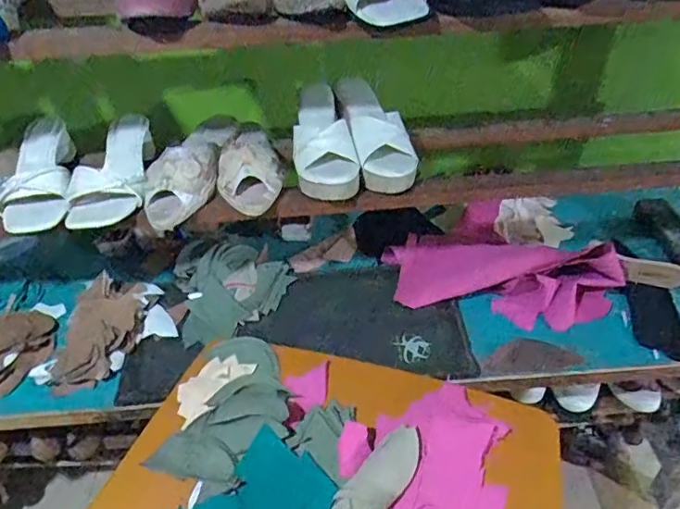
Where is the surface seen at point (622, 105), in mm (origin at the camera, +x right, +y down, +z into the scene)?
(439, -231, 864)

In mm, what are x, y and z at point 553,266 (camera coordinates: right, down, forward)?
(343, 19, 893)

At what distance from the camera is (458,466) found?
0.61m

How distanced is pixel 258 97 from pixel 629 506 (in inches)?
49.48

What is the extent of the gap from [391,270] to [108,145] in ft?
1.71

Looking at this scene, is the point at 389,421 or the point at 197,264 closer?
the point at 389,421

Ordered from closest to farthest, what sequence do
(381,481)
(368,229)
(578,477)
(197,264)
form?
1. (381,481)
2. (197,264)
3. (368,229)
4. (578,477)

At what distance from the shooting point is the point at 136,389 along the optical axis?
872 millimetres

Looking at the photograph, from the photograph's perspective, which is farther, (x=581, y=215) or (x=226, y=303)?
(x=581, y=215)

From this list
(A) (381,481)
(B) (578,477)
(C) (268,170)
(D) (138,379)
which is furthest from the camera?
(B) (578,477)

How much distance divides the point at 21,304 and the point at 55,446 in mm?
270

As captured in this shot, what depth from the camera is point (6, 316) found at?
3.244ft

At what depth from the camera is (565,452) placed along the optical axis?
139.6 centimetres

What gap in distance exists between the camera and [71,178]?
77.7cm

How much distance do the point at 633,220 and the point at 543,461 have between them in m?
0.65

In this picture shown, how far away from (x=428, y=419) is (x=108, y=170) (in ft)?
1.79

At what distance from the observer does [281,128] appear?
42.95 inches

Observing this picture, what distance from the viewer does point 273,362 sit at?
753mm

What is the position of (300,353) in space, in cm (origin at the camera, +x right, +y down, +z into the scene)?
(-5.5, 13.8, 77.2)

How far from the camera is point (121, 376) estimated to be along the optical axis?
0.88m

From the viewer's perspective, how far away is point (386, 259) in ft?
3.46

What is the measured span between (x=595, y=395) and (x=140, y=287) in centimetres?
85.5

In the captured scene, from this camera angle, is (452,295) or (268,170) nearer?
(268,170)
